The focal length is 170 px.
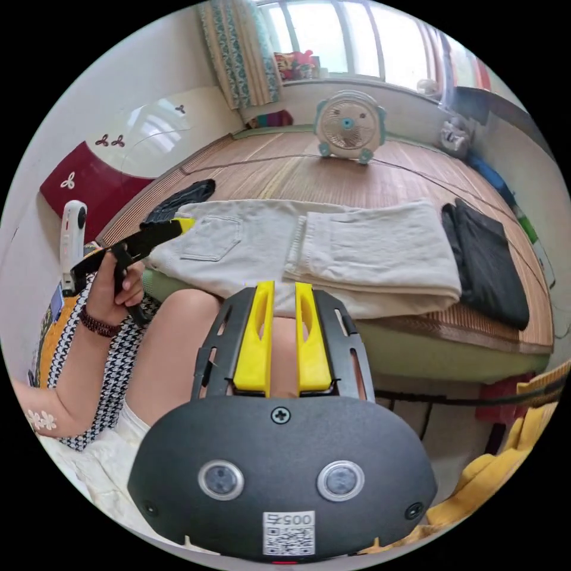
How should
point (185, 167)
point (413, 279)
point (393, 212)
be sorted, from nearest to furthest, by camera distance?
point (413, 279) < point (393, 212) < point (185, 167)

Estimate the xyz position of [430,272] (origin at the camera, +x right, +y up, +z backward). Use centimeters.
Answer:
(22.0, 2.4, -19.9)

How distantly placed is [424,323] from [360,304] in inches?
4.96

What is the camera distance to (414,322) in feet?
0.769

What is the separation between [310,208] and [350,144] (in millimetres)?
432

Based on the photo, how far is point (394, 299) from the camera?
247 mm

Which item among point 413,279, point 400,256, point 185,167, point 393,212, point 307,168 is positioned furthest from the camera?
point 185,167

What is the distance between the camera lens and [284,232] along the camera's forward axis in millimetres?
361

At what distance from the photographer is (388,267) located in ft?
0.798

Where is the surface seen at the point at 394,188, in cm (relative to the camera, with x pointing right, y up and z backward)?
(34.4, 31.6, -41.0)

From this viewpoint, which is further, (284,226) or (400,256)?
(284,226)

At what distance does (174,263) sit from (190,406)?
404mm

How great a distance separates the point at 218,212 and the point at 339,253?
13.69 inches

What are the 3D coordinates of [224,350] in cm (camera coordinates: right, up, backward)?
(-2.9, -2.8, -7.1)

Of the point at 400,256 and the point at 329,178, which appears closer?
the point at 400,256

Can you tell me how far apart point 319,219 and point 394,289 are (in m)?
0.207

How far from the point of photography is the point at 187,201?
0.483m

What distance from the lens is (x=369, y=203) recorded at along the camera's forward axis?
388 mm

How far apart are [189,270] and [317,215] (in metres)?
0.309

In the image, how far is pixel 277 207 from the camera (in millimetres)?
394

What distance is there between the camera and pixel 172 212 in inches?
18.34

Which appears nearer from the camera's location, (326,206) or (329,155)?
(326,206)

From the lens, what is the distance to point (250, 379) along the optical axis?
6.0 cm
